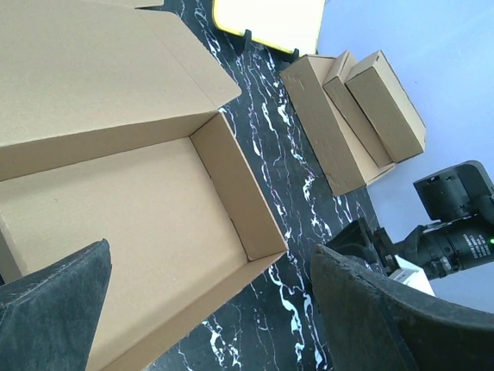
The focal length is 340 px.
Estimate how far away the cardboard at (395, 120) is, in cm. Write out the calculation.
Physical span ≈ 19.2 cm
Edge pixels: (360, 62), (416, 154)
Span in the image = √((416 − 360)² + (154 − 62)²) = 108 px
Distance from the camera = focal length × physical span ÷ span in the image = 340 × 19.2 ÷ 108 = 60.4 cm
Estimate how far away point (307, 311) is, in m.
0.480
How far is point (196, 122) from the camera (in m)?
0.393
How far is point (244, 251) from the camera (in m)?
0.430
